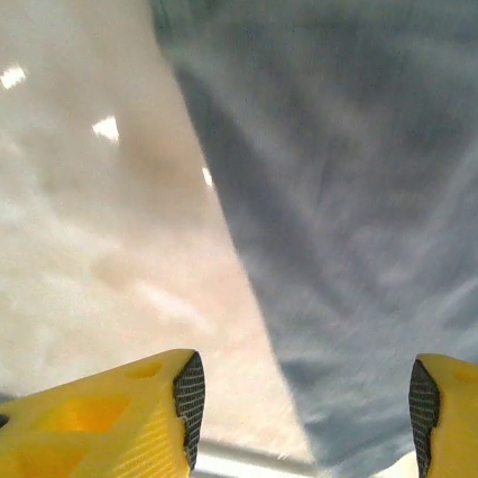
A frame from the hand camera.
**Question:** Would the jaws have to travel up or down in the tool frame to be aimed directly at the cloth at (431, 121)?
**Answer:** Up

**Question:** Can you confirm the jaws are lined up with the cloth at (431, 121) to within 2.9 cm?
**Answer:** No

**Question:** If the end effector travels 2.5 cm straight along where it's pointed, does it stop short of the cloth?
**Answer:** Yes

